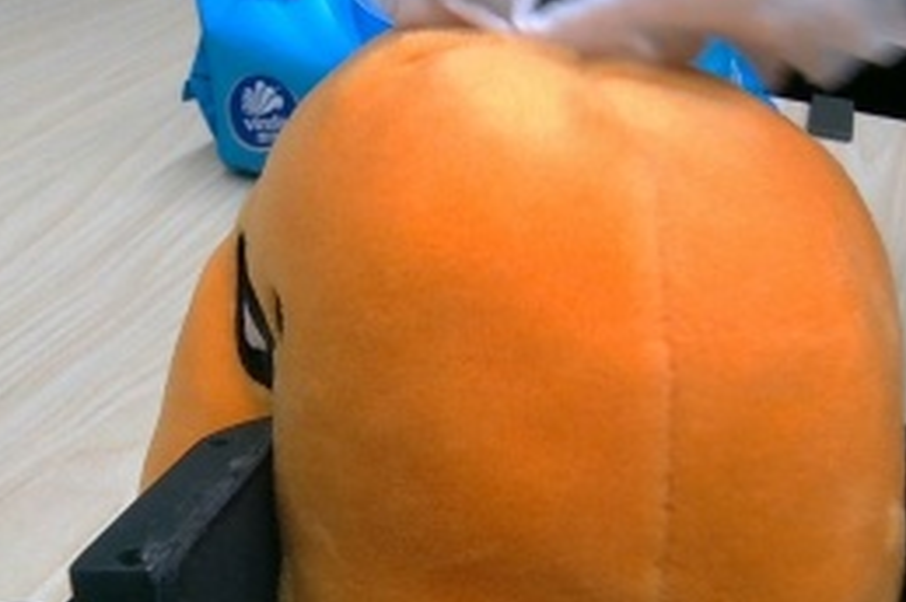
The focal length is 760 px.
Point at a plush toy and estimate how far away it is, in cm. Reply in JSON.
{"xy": [543, 309], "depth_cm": 6.0}
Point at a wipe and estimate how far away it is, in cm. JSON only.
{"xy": [816, 36], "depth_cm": 8.0}
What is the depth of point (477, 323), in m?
0.06
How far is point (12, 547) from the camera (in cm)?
18.2
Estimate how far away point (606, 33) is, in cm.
7.6
